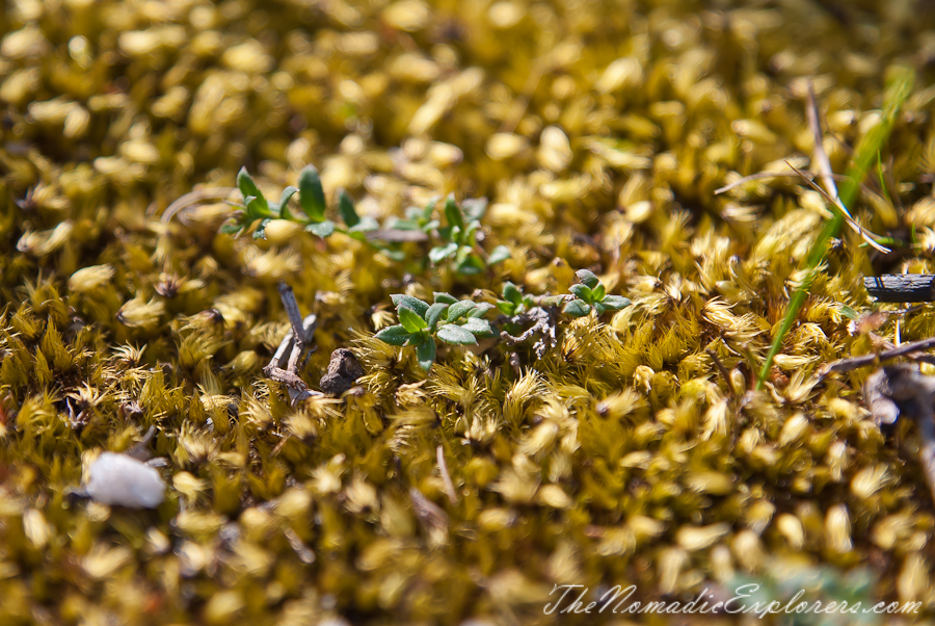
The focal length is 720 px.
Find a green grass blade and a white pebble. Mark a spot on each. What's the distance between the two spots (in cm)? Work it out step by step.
Green grass blade: at (847, 199), depth ≈ 10.0 cm
White pebble: at (125, 481), depth ≈ 8.6 cm
Gap across the image ≈ 10.0 cm
Depth gap = 10.0 − 8.6 = 1.4 cm
Total distance = √(gap across the image² + depth gap²) = √(10.0² + 1.4²) = 10.1 cm
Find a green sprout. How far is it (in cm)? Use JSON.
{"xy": [306, 205], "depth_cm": 10.5}
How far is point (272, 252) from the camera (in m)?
0.11
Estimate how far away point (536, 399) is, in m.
0.10
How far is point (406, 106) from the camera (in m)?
0.13
